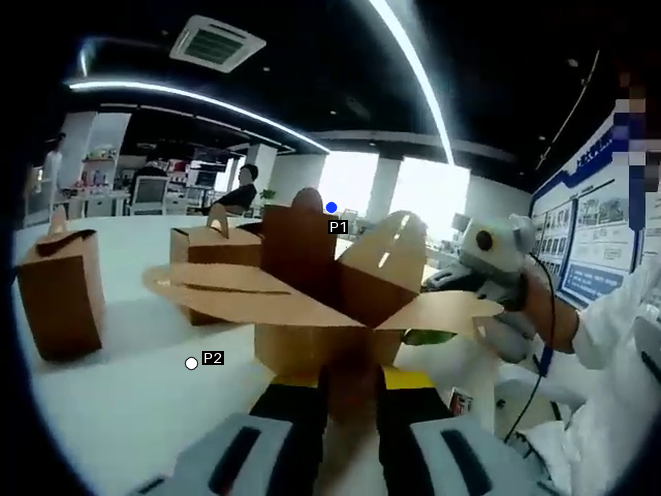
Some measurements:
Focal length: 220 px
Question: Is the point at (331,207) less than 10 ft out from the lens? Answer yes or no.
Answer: No

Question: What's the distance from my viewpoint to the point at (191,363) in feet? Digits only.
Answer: 0.4

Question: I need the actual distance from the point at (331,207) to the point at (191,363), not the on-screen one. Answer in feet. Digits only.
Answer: 16.9

